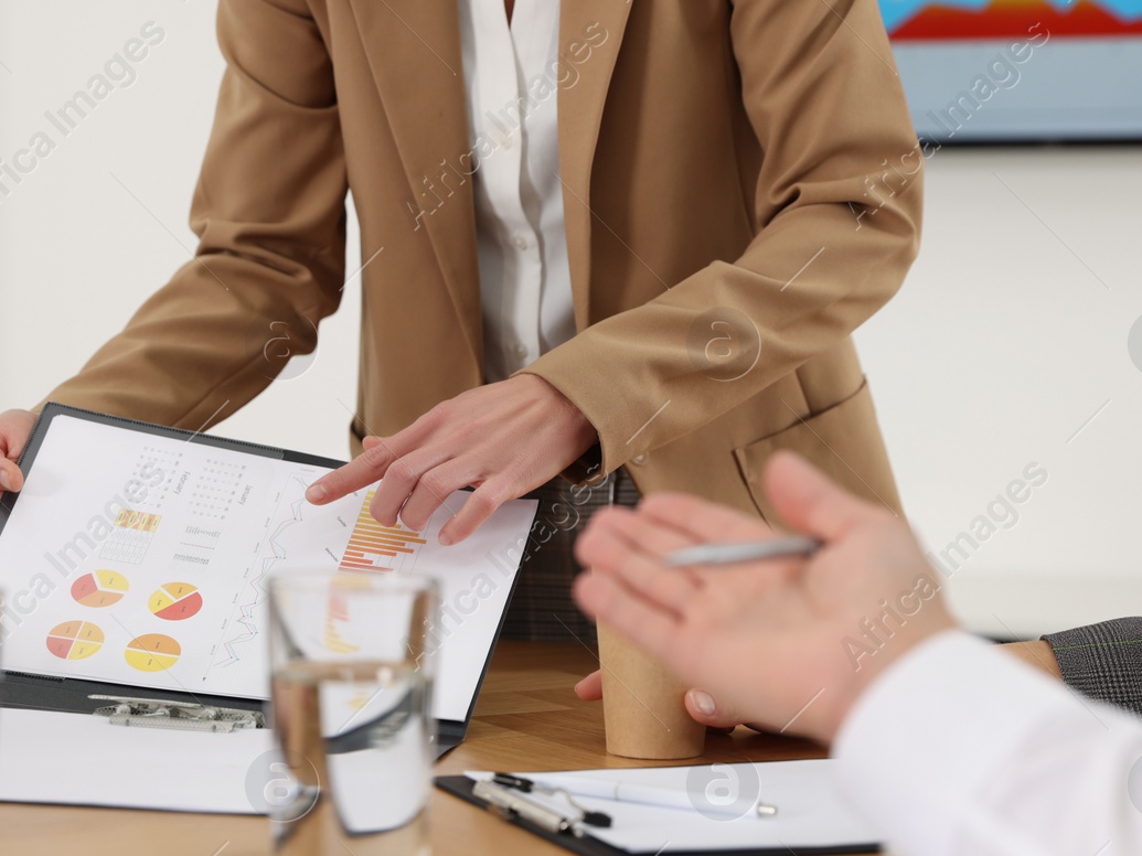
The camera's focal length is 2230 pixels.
Q1. Estimate depth: the black clipboard at (91, 688).
A1. around 1.23 m

Q2. Depth difference? the clipboard with white paper at (200, 568) vs. the point at (353, 669).
A2. around 0.43 m

Q3. Tell me how far into the scene the clipboard clip at (177, 715) sits, measured from the camera.
A3. around 1.20 m

Q4. The glass of water at (350, 756) is how far from the camera?
A4. around 0.85 m

Q5. I want to know how far the point at (459, 528) is from the camera.
A5. around 1.26 m

Q6. Distance from the clipboard with white paper at (200, 568) to the glass of water at (350, 756)?
A6. around 0.45 m

Q7. Which is closer to where the photo was taken from, the point at (927, 721) or the point at (601, 244)?
A7. the point at (927, 721)

